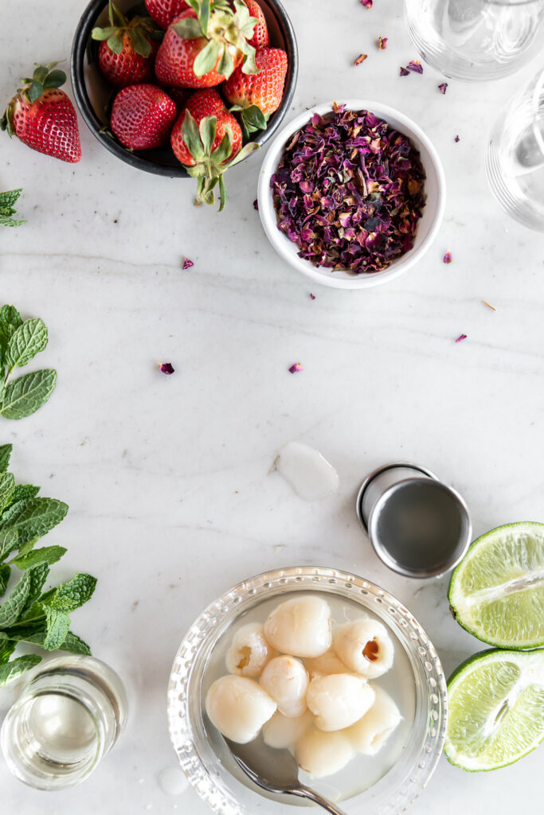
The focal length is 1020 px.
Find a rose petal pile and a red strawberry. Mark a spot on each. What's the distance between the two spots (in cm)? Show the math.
Rose petal pile: pixel (350, 191), depth ≈ 45.3 cm
Red strawberry: pixel (208, 142), depth ≈ 41.2 cm
Gap in the image plane ≈ 6.1 cm
Depth gap = 45.3 − 41.2 = 4.1 cm
Distance = √(gap in the image plane² + depth gap²) = √(6.1² + 4.1²) = 7.3 cm
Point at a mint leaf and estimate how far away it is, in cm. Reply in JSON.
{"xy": [38, 556], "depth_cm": 45.9}
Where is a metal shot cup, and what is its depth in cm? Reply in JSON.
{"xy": [413, 520], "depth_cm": 45.5}
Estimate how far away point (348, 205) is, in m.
0.453
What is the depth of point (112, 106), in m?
0.436
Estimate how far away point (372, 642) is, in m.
0.433
